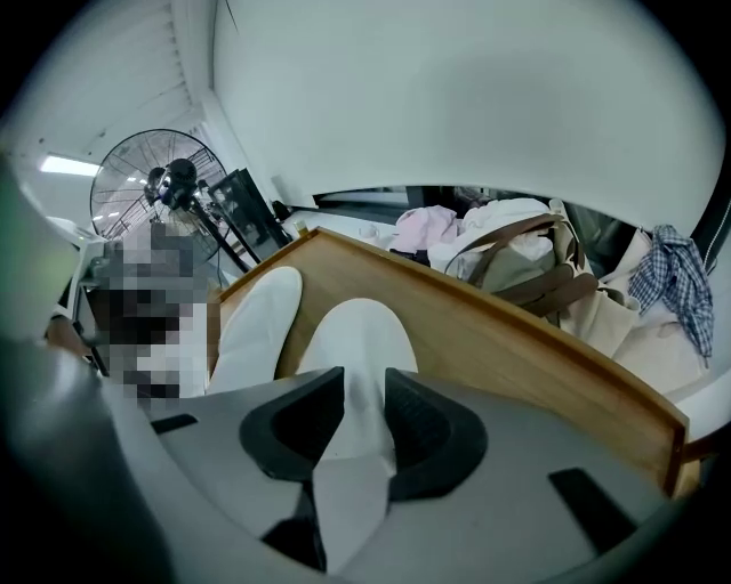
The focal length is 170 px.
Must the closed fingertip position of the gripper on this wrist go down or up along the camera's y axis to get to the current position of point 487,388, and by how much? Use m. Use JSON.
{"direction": "down", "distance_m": 0.023}

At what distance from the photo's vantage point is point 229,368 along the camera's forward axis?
15.1 cm

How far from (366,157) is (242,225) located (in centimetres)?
148.7

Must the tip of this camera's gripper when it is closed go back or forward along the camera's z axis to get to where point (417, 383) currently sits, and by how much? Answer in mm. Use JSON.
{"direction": "back", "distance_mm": 27}

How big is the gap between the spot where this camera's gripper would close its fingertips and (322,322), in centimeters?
6.8

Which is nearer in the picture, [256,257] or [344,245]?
[344,245]

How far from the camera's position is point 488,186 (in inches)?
14.88

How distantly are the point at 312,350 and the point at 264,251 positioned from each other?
1.93m

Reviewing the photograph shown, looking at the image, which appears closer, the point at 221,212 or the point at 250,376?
the point at 250,376

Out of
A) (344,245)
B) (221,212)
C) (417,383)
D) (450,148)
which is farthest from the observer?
(221,212)

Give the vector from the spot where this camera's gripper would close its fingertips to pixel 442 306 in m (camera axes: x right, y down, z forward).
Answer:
(0.083, -0.034, 0.056)

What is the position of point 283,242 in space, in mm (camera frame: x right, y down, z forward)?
(-863, -476, 1674)

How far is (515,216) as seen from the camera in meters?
0.29

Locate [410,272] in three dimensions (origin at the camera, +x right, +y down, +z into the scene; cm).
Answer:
(5.3, -1.9, 20.0)

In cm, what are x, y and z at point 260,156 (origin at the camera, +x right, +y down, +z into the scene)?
(-98.9, -123.3, 123.6)

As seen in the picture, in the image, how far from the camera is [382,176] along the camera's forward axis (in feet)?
1.95

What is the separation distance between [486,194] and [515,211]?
46.0 cm

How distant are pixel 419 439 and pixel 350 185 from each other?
88.5cm

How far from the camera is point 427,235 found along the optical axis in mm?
544

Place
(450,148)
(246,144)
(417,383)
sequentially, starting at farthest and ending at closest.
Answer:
(246,144)
(450,148)
(417,383)

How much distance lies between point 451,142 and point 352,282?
0.47 metres

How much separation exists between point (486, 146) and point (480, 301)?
443mm

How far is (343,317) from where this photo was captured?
155mm

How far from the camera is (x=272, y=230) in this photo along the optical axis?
1548mm

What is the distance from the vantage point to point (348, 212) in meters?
1.09

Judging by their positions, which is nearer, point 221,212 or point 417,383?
point 417,383

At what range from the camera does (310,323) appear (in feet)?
0.65
